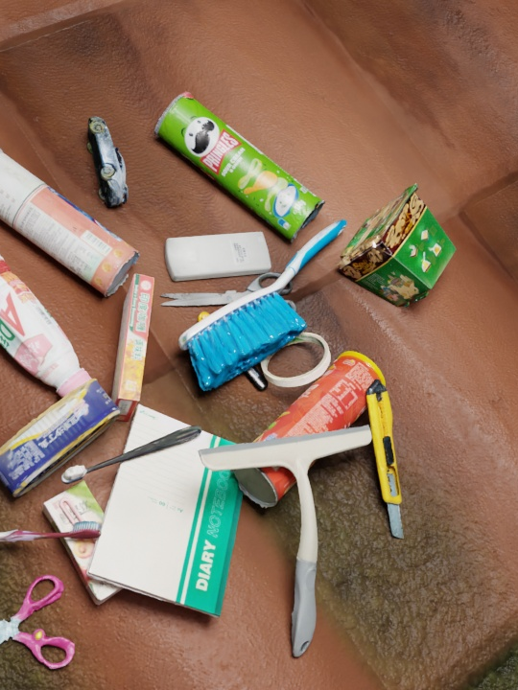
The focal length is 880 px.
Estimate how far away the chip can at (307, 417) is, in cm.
103.5
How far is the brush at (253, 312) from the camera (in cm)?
109.7
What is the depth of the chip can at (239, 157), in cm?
116.1
